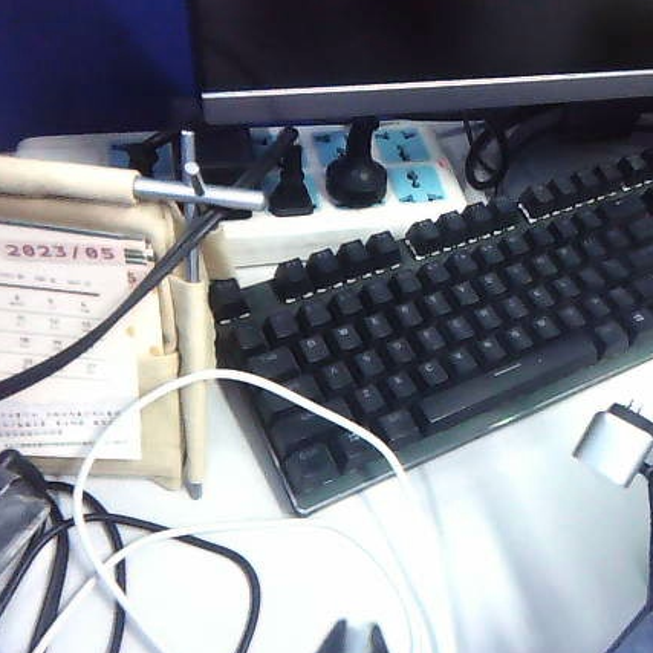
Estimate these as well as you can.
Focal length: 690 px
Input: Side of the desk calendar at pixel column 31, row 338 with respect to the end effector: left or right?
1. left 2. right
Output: 1. left
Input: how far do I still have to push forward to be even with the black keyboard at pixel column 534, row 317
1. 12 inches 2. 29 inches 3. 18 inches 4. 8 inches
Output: 1. 12 inches
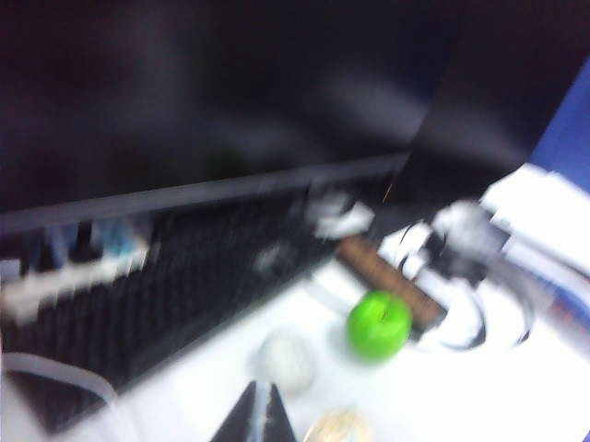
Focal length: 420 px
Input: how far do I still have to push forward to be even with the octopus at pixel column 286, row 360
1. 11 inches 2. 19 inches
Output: 1. 11 inches
